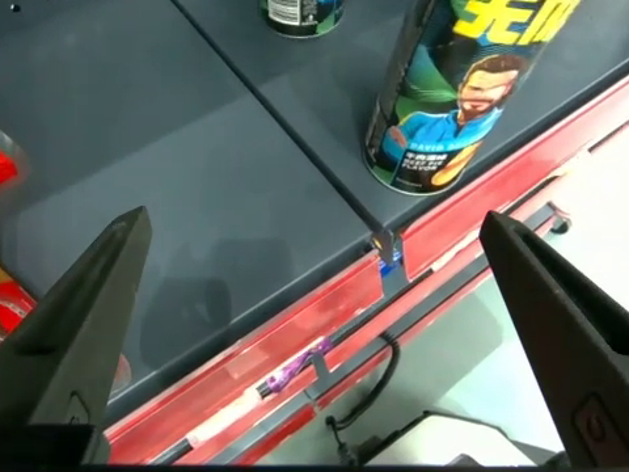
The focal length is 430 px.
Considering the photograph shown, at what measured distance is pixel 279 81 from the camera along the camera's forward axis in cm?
31.0

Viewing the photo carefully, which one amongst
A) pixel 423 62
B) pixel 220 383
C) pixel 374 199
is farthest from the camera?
pixel 374 199

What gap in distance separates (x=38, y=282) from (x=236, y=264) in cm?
11.1

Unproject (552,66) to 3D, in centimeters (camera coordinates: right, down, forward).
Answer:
(17.6, -12.6, 33.6)

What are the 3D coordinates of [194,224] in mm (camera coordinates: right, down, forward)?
(-72, -7, 256)

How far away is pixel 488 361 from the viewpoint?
46.19 inches

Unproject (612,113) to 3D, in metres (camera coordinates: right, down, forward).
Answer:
(0.230, -0.095, 0.353)

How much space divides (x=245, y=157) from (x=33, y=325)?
21.4 centimetres

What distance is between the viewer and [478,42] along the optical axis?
7.06 inches

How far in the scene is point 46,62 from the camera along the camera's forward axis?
30.0 centimetres

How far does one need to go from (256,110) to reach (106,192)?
0.368ft

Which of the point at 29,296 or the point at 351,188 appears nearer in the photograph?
the point at 29,296

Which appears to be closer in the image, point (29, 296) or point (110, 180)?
point (29, 296)

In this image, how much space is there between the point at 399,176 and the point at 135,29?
229 mm

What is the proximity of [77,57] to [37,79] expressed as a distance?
33 millimetres

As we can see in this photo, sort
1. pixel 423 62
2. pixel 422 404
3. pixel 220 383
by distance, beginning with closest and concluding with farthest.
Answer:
pixel 423 62, pixel 220 383, pixel 422 404

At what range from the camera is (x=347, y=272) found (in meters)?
0.249

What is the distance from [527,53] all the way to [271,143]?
0.155 metres

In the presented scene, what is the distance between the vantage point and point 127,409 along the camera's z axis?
0.209 meters

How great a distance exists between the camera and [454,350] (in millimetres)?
1166

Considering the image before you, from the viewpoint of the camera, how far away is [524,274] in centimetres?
11.1

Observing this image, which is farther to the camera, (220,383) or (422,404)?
(422,404)

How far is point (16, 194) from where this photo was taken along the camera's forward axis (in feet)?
0.831
